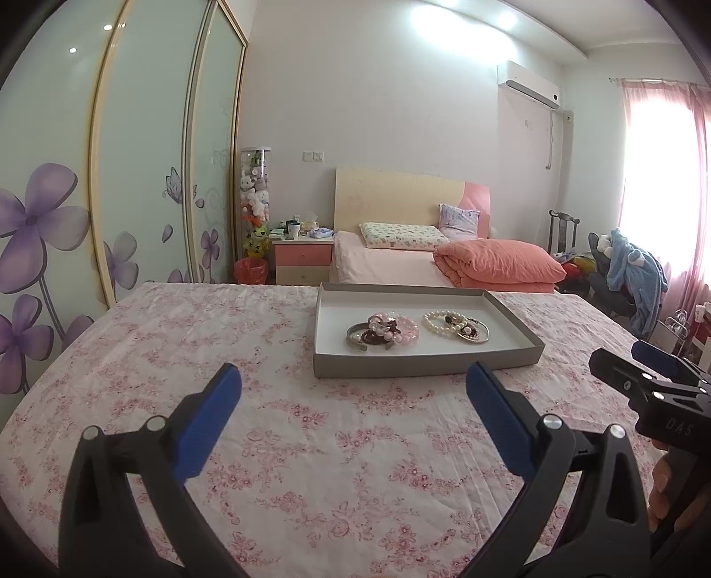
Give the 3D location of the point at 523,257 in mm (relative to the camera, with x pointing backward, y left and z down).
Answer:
(-1291, -929, -181)

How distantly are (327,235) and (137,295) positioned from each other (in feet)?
5.779

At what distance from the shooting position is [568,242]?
7.322 ft

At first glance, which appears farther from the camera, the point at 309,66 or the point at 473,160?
the point at 473,160

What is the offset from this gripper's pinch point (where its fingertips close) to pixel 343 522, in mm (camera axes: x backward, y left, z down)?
(-18, 8, 139)

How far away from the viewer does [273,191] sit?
2166 millimetres

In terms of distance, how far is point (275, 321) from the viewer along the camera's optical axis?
414mm

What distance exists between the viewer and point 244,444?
20.5 cm

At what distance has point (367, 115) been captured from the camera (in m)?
2.003

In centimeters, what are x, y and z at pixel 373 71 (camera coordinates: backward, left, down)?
(-182.8, -16.0, -191.9)

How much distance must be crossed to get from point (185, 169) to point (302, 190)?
3.685 ft

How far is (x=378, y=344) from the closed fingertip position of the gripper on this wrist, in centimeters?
24.9

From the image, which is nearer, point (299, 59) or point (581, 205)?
point (299, 59)

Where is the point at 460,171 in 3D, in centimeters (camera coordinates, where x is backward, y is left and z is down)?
(-228.4, -99.9, -112.6)

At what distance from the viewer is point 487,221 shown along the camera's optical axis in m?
2.369

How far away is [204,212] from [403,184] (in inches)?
63.37

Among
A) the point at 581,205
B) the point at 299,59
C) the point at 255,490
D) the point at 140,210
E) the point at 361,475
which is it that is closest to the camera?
the point at 255,490

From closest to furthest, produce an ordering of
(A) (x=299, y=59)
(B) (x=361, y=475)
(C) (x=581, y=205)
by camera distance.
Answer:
1. (B) (x=361, y=475)
2. (A) (x=299, y=59)
3. (C) (x=581, y=205)

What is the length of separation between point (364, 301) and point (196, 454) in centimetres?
42.9

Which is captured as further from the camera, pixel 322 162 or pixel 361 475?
pixel 322 162

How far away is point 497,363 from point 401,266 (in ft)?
4.397

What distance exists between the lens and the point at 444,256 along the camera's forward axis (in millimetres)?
1673

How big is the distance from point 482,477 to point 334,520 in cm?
13.4

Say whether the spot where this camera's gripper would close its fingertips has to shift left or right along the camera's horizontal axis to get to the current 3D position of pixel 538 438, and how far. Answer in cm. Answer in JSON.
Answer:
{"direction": "right", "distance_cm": 5.4}

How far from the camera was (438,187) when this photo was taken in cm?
225.4

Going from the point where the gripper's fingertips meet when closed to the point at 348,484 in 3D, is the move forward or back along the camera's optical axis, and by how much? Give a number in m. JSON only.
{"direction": "forward", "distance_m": 0.051}

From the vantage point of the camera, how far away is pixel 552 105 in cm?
192.5
